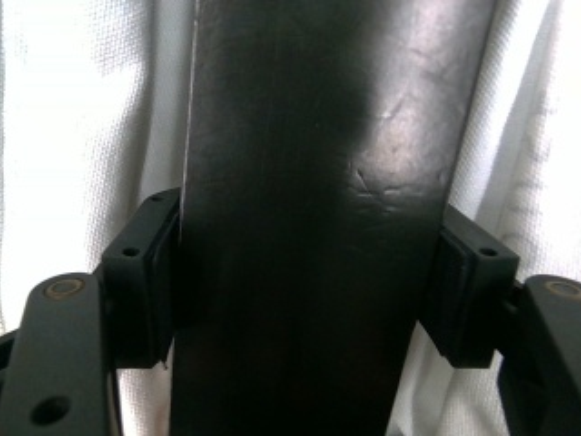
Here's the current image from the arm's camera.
Is the point at (x=147, y=137) nearer the camera than the black box at (x=318, y=182), or is it the reverse? -> the black box at (x=318, y=182)
How far does the black box at (x=318, y=182) sit from the point at (x=253, y=97)? -> 19 millimeters
What's the distance to the point at (x=253, y=97) from the camera position? -> 68 millimeters
Report the depth value at the point at (x=400, y=258). -> 77 millimeters
Range to the point at (x=351, y=324)? -> 80 millimeters
From where this photo was taken, how far away is the point at (x=487, y=293)? -> 74 millimeters
how far is it the point at (x=400, y=258) to the point at (x=24, y=160) -> 88 millimeters
